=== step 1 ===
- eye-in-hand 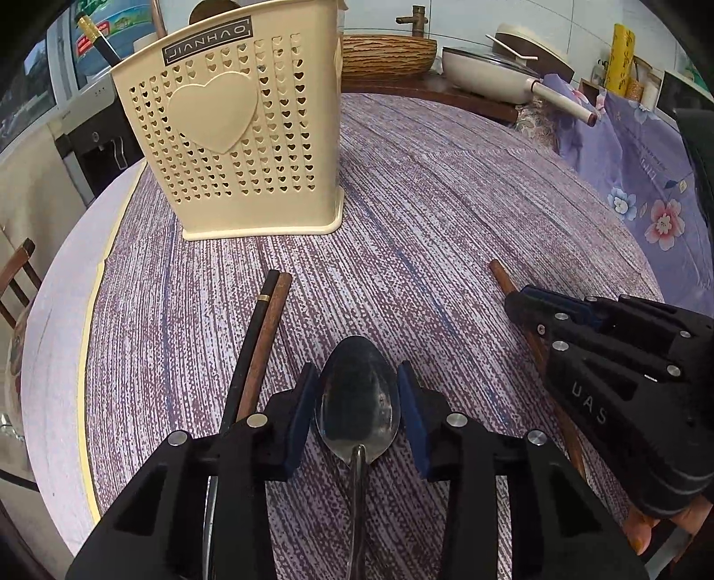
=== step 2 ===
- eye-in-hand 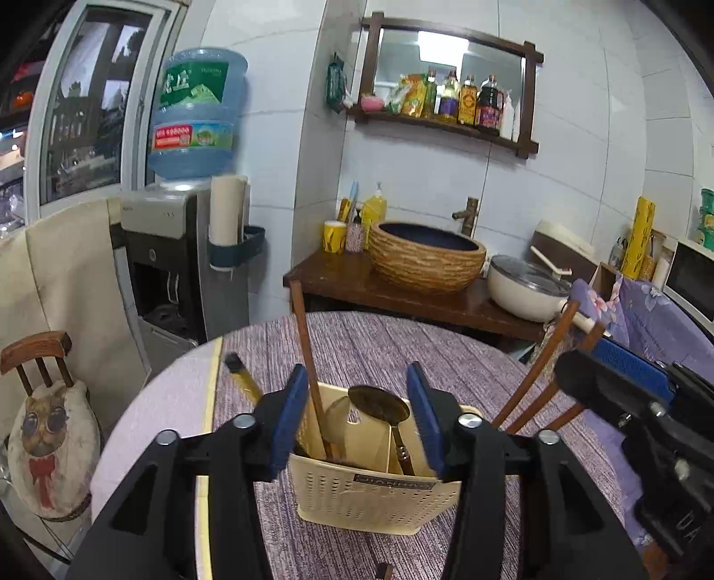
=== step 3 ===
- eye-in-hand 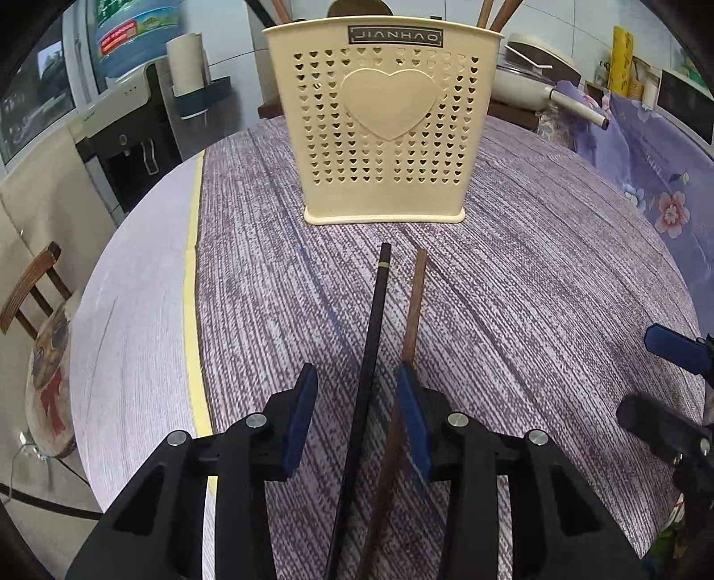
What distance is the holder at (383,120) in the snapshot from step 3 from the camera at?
approximately 140 mm

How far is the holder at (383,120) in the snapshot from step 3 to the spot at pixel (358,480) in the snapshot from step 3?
approximately 194 mm

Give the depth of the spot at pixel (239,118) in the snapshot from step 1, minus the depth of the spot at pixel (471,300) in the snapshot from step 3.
-47 mm

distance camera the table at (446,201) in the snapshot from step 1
approximately 209 mm

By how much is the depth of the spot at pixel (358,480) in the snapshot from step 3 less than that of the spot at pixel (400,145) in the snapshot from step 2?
846 mm

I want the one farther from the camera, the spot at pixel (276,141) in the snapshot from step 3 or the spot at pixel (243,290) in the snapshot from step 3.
the spot at pixel (276,141) in the snapshot from step 3

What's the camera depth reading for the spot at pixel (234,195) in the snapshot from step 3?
approximately 254 mm

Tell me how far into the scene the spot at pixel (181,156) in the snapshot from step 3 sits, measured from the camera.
approximately 527 mm

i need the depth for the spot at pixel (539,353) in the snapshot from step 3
approximately 134 mm

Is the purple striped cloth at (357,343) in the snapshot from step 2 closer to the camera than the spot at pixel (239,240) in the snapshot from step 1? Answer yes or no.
no

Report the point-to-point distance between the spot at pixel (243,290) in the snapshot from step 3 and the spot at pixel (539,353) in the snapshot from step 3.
approximately 192 mm

